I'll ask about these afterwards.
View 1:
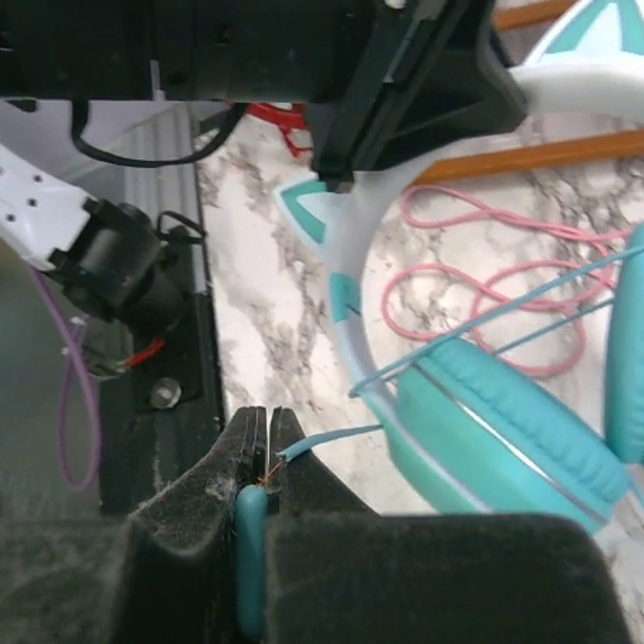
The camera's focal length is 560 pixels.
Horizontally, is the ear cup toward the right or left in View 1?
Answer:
right
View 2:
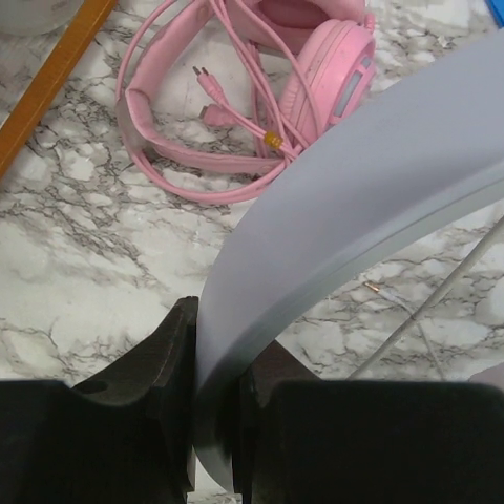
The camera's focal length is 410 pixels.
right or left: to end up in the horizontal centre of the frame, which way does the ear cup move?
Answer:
left
